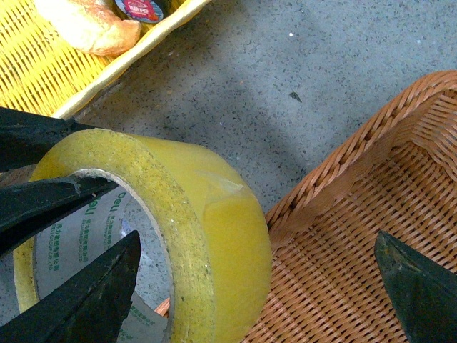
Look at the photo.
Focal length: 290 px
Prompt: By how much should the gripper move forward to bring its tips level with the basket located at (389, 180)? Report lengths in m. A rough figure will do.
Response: 0.13

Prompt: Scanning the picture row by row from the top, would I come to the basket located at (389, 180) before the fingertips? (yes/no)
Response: Yes.

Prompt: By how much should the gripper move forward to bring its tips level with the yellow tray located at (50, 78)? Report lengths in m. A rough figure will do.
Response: 0.21

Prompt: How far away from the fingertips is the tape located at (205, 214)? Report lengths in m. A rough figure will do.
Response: 0.02

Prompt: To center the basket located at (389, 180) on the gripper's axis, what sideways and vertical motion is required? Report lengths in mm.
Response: right: 127, down: 53

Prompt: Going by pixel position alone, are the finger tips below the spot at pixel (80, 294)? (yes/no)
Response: No.

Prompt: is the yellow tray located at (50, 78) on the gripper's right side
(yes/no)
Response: No.

